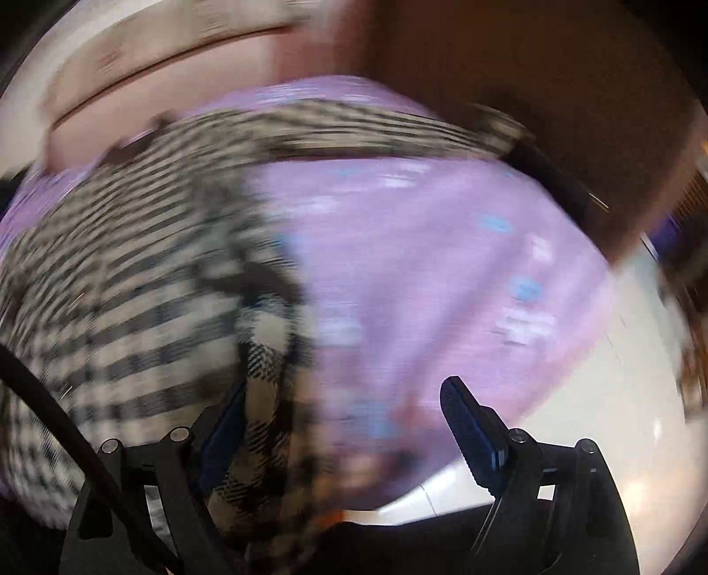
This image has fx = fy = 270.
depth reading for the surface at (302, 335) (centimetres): 14
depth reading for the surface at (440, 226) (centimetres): 19
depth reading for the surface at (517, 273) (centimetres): 18
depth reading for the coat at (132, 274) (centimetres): 16
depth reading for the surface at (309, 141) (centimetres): 24
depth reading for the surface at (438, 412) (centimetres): 13
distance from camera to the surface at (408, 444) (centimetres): 12
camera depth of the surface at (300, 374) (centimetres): 13
